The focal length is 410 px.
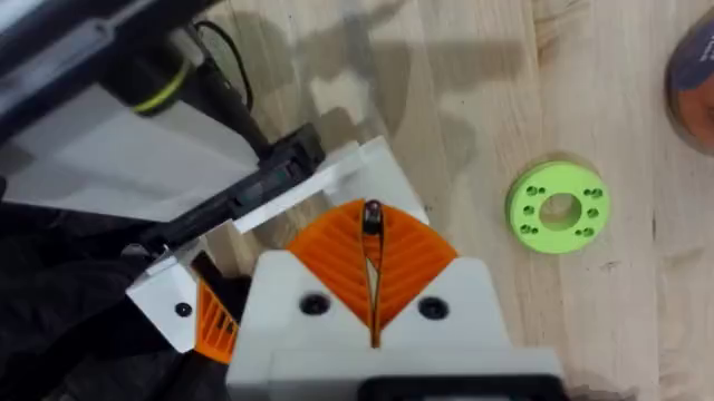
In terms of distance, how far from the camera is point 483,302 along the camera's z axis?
0.451 feet

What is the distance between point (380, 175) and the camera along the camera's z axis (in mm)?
216

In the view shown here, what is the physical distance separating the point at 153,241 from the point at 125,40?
0.494 feet

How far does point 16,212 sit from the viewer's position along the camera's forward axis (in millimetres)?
1165

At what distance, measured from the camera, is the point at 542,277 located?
0.419 meters

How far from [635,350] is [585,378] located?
0.200 ft

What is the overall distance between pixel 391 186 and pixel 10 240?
1451mm

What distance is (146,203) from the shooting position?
6.90 inches

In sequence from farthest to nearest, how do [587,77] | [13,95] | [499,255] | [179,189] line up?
1. [499,255]
2. [587,77]
3. [179,189]
4. [13,95]

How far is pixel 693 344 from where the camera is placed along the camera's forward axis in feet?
1.421

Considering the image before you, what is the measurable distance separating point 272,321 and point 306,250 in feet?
0.142

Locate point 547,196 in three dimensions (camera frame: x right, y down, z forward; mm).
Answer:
(169, 2, 371)

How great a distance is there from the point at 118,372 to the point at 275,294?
6.853ft

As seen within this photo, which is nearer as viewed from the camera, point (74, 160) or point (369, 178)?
point (74, 160)

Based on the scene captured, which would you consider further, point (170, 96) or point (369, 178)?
point (369, 178)

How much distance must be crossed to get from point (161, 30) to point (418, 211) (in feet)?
0.531

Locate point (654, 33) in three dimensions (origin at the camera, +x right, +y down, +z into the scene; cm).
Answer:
(24.5, -13.5, 34.0)

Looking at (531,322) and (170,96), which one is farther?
(531,322)

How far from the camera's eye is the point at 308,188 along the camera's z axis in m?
0.204

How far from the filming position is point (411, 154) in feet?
1.268

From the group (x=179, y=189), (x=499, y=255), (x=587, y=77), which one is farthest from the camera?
(x=499, y=255)

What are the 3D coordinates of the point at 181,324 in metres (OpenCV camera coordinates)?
(-0.110, 0.080, 0.250)

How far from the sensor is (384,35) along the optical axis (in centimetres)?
35.4
